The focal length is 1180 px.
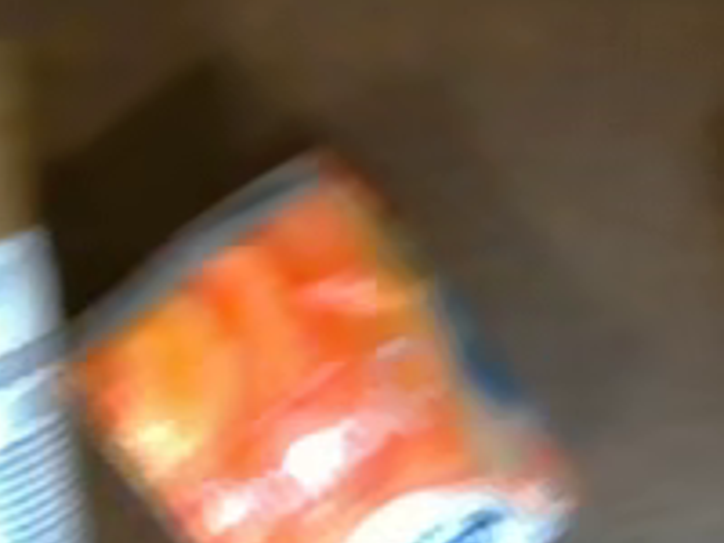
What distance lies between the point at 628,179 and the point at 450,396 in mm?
54

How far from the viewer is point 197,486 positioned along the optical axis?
183mm

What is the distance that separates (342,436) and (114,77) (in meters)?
0.068

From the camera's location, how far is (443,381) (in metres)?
0.188

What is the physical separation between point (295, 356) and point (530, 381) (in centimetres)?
5.5

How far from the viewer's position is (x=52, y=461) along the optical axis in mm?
172

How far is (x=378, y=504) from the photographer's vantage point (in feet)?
0.608

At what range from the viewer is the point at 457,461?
187 millimetres

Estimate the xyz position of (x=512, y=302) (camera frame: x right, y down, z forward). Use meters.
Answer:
(0.028, 0.005, 0.212)

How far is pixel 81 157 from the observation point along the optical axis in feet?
0.651

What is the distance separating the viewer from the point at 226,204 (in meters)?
0.198

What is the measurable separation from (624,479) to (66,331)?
0.104 meters

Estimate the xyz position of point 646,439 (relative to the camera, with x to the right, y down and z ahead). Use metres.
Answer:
(0.054, 0.032, 0.221)

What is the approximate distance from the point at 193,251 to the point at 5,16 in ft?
0.157

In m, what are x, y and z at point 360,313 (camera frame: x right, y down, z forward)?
(0.000, 0.006, 0.182)

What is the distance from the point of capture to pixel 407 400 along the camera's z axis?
18.3 centimetres

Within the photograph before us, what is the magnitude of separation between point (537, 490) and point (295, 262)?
5.5cm

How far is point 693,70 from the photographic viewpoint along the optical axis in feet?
0.676
